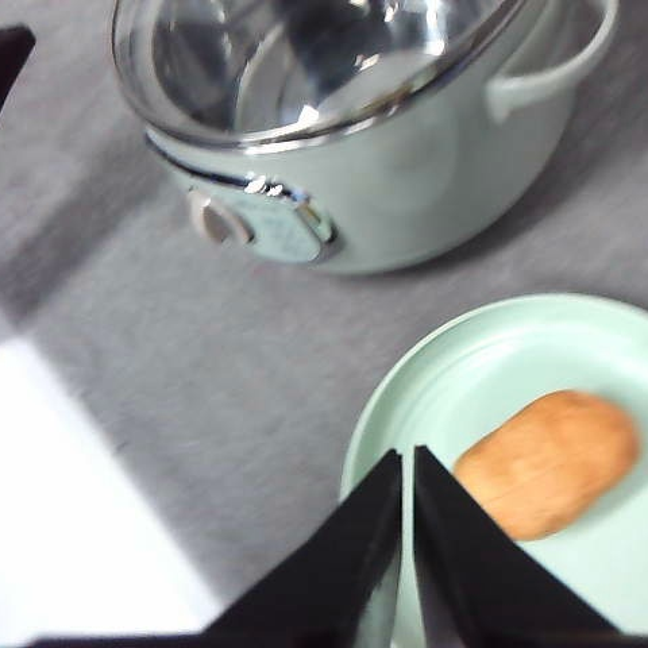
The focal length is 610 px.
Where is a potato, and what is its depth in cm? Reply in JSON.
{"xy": [548, 462], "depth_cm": 26.3}
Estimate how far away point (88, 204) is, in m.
0.488
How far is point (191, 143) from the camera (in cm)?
29.3
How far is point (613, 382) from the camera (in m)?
0.317
